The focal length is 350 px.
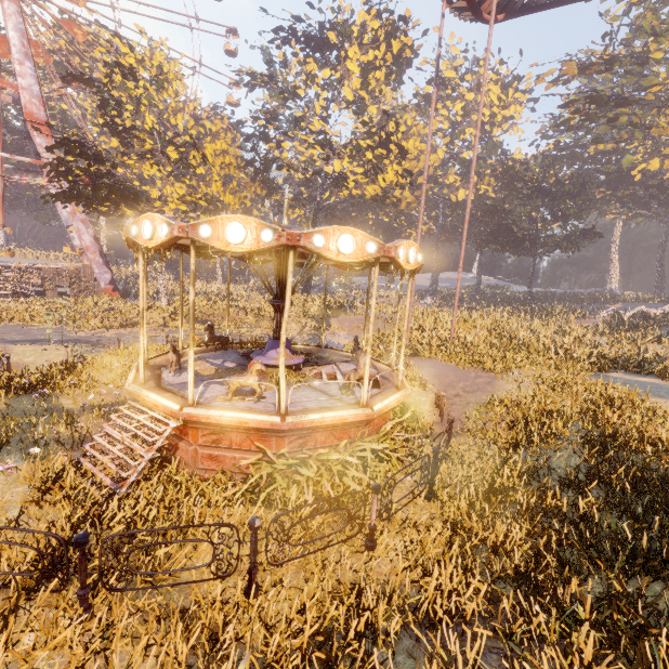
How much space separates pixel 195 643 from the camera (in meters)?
3.97

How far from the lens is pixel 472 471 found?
7664 mm

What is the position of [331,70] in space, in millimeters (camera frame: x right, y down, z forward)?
(-277, -25117, 32712)

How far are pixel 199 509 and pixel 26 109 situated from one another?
39.4m

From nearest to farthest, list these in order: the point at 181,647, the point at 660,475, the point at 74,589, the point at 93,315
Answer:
the point at 181,647, the point at 74,589, the point at 660,475, the point at 93,315

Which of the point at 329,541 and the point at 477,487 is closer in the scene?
the point at 329,541

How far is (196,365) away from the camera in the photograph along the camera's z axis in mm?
10568

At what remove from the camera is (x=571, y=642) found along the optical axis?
381 centimetres

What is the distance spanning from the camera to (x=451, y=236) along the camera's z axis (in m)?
57.0

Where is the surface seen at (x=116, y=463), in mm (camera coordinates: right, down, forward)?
(-4392, 2596, 7007)

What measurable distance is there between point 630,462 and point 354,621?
19.8 feet

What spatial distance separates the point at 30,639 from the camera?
398cm

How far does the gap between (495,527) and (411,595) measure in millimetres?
1945

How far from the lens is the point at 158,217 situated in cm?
667

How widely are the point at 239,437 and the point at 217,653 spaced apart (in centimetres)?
371

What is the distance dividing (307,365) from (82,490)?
6618mm

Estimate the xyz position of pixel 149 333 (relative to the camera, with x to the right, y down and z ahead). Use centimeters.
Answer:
(-1249, -6, 2345)

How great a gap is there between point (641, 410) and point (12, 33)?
156 ft

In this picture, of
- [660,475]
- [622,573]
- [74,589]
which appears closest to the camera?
[74,589]

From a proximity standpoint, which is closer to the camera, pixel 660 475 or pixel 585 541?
pixel 585 541

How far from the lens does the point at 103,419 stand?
10.1 m

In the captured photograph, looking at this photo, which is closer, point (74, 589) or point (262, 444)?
point (74, 589)

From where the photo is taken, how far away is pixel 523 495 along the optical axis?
720 centimetres
